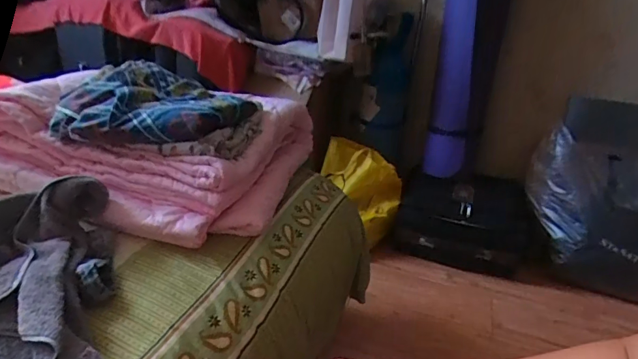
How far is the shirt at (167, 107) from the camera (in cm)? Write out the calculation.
Endpoints: (57, 102), (260, 107)
Real span ≈ 35.6 cm
Span in pixels = √((260 − 57)² + (107 − 102)²) = 203 px
Focal length ≈ 410 px
Depth = focal length × real span ÷ span in pixels = 410 × 35.6 ÷ 203 = 71.9 cm
